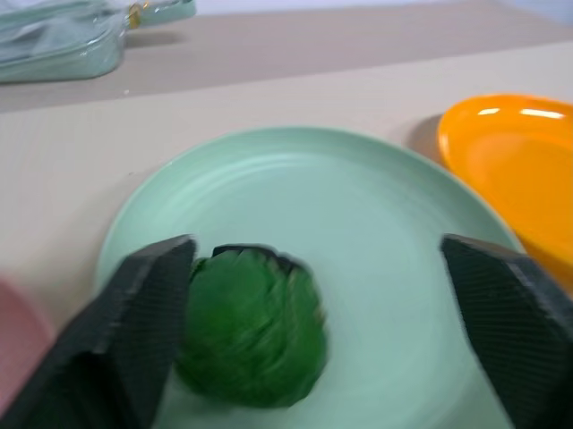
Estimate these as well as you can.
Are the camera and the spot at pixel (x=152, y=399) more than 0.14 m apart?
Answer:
No.
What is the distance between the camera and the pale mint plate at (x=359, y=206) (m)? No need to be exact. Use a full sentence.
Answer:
From the viewpoint of this photo, the pale mint plate at (x=359, y=206) is 0.21 m away.
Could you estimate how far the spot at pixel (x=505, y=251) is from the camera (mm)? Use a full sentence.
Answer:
The spot at pixel (x=505, y=251) lies at roughly 78 mm from the camera.
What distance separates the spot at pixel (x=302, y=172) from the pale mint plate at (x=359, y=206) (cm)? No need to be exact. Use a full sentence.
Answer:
The distance of the spot at pixel (x=302, y=172) from the pale mint plate at (x=359, y=206) is about 4 cm.
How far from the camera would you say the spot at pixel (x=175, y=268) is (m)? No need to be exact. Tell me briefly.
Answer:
The depth of the spot at pixel (x=175, y=268) is 0.09 m.
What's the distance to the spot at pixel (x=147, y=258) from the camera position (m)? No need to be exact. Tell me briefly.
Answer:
The spot at pixel (x=147, y=258) sits 0.08 m from the camera.
